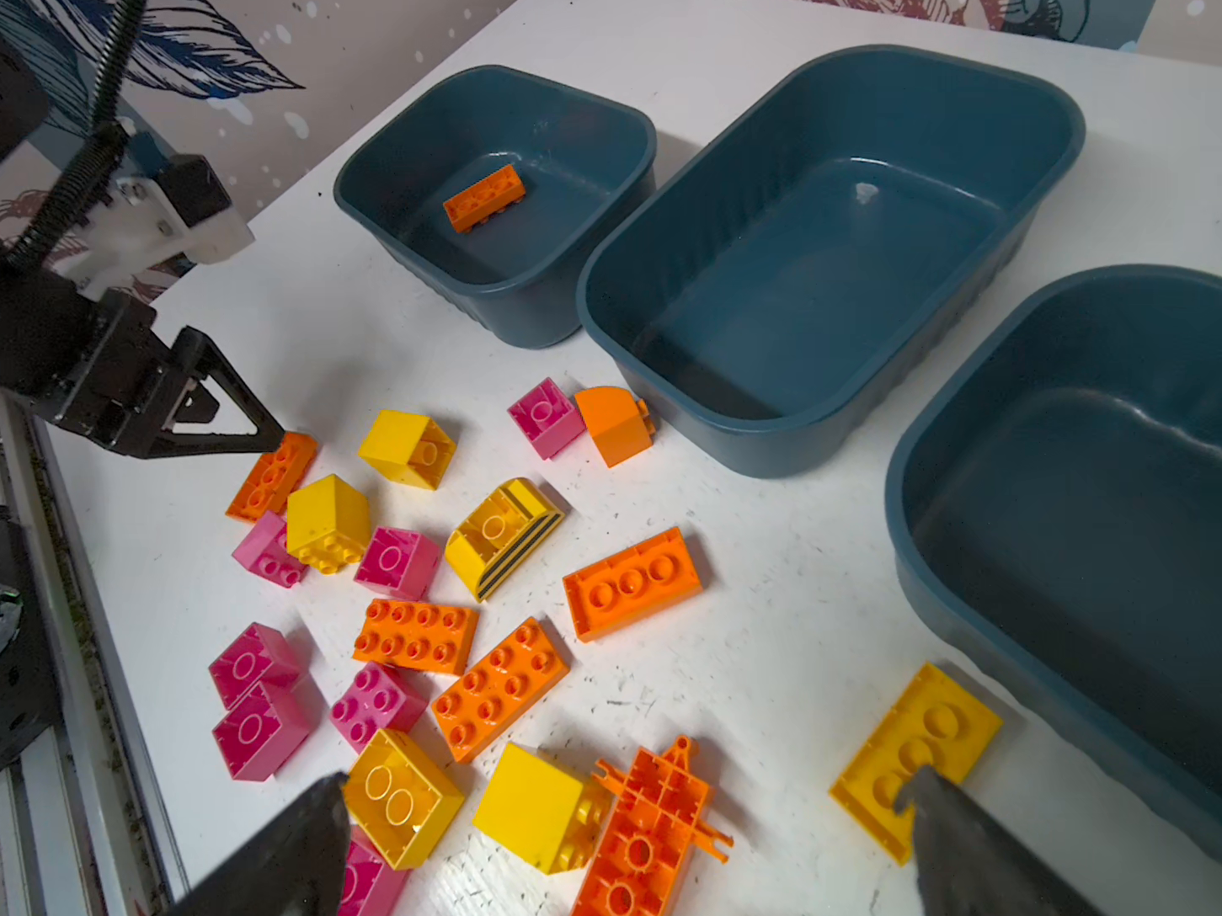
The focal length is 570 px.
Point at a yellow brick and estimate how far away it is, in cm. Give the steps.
Pixel: (541, 813)
Edge pixels: (487, 790), (597, 838)
Size in the image = √((597 − 487)² + (838 − 790)²) = 120 px
True size ≈ 4.8 cm
Depth = focal length × true size ÷ size in the image = 570 × 4.8 ÷ 120 = 22.8 cm
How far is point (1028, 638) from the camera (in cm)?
22.9
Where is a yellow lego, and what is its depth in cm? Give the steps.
Pixel: (940, 726)
Edge pixels: (865, 829), (968, 693)
Size in the image = √((968 − 865)² + (829 − 693)²) = 171 px
True size ≈ 6.3 cm
Depth = focal length × true size ÷ size in the image = 570 × 6.3 ÷ 171 = 21.0 cm
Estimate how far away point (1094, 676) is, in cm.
21.8
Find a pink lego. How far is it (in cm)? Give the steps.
Pixel: (546, 417)
Edge pixels: (529, 392), (567, 444)
Size in the image = √((567 − 529)² + (444 − 392)²) = 64 px
True size ≈ 4.0 cm
Depth = focal length × true size ÷ size in the image = 570 × 4.0 ÷ 64 = 35.6 cm
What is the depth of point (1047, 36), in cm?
40.5
